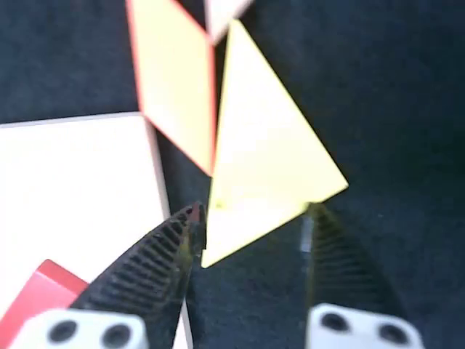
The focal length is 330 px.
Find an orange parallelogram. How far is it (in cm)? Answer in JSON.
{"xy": [174, 80], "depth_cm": 11.2}
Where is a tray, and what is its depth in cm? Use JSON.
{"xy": [80, 182], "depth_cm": 13.4}
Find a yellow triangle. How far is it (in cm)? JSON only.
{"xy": [261, 159], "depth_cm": 12.1}
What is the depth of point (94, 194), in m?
0.135
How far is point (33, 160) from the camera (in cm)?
13.2
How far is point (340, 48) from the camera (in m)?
0.109
